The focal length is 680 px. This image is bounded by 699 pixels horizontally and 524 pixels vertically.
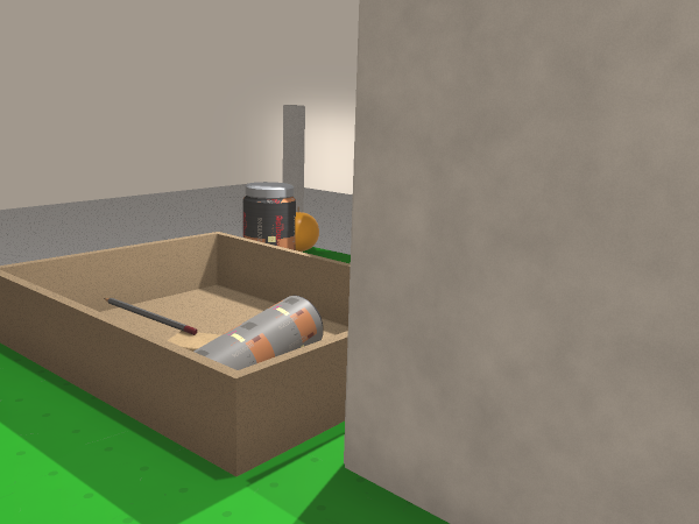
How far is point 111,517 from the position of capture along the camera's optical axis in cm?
44.0

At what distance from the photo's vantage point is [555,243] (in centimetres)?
35.5

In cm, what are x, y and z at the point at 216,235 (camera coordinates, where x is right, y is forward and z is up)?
(-18.1, 92.8, 3.6)

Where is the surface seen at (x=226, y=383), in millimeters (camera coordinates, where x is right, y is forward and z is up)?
(-85, 477, -85)

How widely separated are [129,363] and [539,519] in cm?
34.1

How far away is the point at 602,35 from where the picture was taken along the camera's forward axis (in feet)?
1.050

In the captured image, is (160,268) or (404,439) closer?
(404,439)

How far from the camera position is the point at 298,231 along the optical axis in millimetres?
1131

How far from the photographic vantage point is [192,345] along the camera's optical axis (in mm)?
665

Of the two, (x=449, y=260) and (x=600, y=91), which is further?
(x=449, y=260)

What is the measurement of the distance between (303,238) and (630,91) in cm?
84.8

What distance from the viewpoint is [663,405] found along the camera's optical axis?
327mm

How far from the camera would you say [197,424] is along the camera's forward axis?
1.669 ft

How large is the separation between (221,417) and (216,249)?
0.473 metres

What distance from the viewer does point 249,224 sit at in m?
0.955

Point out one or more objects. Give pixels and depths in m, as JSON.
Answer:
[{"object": "pencil", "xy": [153, 316], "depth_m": 0.721}]

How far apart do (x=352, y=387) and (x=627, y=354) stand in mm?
206

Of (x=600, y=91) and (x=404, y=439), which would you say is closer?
(x=600, y=91)
